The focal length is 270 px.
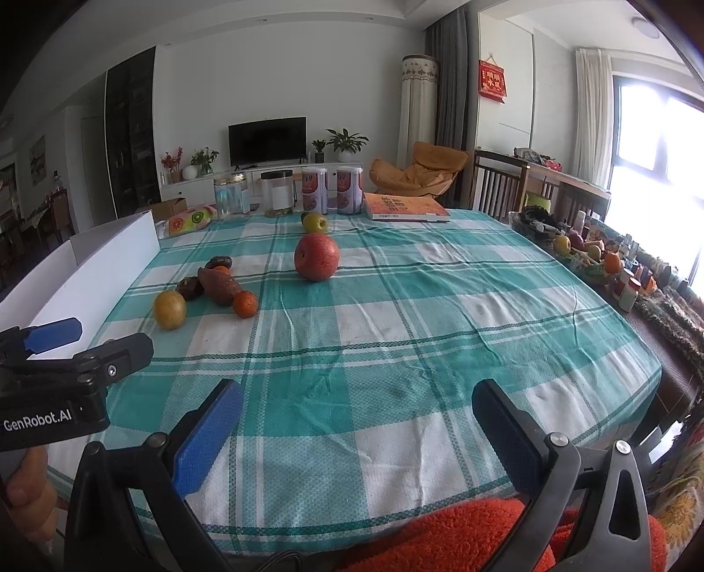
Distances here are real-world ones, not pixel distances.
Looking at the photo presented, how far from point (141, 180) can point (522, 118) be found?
14.112ft

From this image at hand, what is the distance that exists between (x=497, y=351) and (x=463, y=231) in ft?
1.336

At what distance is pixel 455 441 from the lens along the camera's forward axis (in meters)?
0.189

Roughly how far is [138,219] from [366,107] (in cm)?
288.1

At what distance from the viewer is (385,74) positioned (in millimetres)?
2187

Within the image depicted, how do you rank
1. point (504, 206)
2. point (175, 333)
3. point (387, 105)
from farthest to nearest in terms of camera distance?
point (387, 105) > point (504, 206) > point (175, 333)

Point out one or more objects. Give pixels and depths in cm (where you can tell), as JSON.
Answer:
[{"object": "cluttered sideboard", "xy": [616, 263]}, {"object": "red apple", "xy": [317, 256], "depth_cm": 35.2}]

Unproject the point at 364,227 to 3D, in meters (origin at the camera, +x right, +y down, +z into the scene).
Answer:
(0.017, -0.167, 0.584)

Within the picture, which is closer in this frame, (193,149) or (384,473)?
(384,473)

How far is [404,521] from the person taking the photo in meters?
0.139

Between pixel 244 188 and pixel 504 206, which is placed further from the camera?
pixel 504 206

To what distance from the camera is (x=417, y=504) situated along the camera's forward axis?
0.147 metres

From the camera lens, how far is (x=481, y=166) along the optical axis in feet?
6.605

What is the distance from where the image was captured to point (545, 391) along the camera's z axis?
222 millimetres

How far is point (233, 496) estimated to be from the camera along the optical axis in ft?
0.467

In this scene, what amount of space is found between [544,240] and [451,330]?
0.700 metres

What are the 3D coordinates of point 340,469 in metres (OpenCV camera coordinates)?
(-0.011, 0.122, 0.171)

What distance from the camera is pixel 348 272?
0.413 meters
